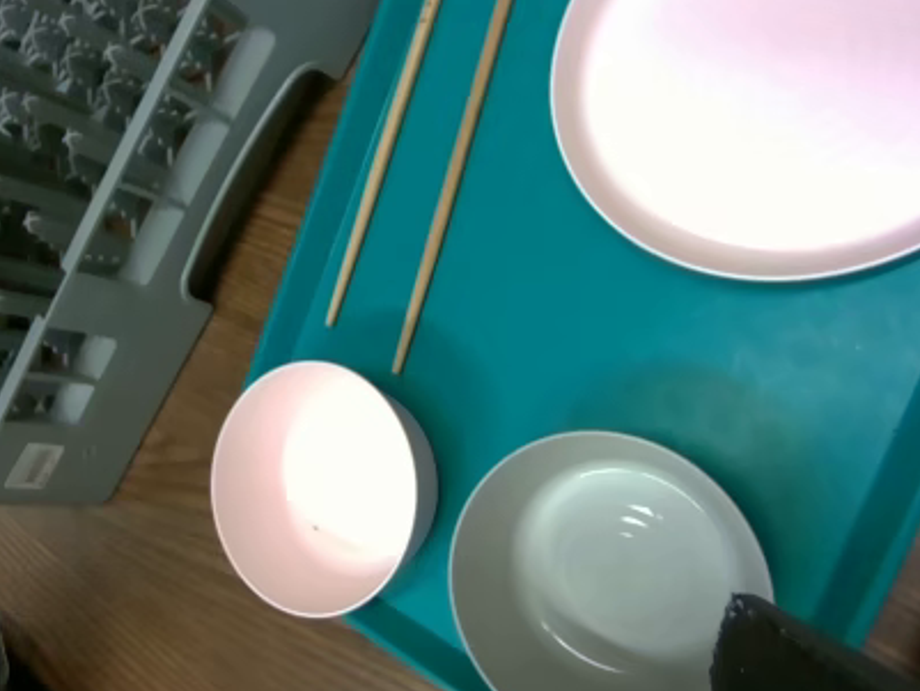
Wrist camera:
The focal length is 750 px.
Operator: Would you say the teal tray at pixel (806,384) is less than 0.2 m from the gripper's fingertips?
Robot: No
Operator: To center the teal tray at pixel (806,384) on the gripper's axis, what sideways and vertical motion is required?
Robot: Right by 0.177 m; down by 0.058 m
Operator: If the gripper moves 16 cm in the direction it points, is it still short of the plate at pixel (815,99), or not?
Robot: Yes
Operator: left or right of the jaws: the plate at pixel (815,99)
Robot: right
